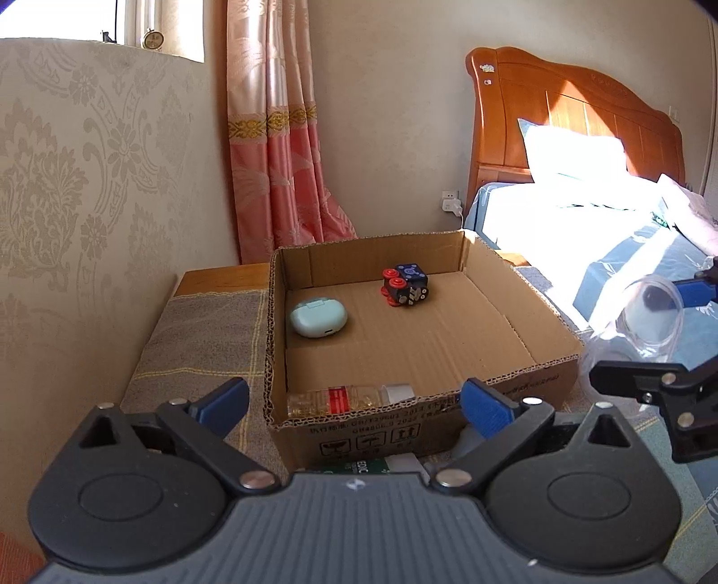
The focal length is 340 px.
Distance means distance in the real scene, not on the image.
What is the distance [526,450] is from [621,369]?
93 mm

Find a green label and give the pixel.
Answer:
(382,465)

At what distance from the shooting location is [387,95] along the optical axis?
1214 millimetres

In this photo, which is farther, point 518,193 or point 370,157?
point 370,157

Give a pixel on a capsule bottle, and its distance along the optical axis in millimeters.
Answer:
[348, 399], 229 millimeters

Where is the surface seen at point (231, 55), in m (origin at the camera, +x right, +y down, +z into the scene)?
(-0.298, -0.598, 0.609)

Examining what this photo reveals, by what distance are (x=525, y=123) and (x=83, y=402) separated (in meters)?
1.59

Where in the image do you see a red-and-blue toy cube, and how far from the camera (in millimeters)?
[405,291], 374 millimeters

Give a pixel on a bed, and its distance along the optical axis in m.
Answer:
(628, 252), 0.790 m

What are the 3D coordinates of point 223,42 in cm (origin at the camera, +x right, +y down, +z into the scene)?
(-33.3, -65.8, 61.1)

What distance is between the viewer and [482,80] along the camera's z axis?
3.589 feet

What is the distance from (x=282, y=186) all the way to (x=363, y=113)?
66.6 centimetres

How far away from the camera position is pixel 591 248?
0.81m

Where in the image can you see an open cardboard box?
(516, 391)

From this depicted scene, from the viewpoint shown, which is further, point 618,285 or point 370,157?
point 370,157

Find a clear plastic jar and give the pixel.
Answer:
(651, 315)

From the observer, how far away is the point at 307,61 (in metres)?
0.85

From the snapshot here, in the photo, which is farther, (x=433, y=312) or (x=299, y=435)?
(x=433, y=312)

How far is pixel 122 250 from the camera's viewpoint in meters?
0.32

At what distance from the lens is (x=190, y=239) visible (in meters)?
0.55

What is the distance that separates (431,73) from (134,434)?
154.5 cm

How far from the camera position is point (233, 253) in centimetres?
87.9

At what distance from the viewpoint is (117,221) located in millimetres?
304
